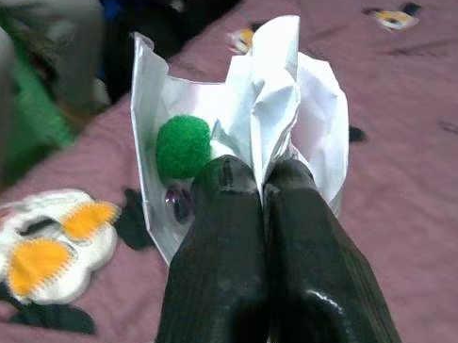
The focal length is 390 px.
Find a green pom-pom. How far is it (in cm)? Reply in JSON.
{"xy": [184, 138], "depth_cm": 10.6}
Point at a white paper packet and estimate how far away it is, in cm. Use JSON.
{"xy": [278, 108], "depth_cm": 8.7}
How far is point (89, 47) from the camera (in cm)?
96.3
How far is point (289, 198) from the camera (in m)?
0.075
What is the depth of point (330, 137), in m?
0.115
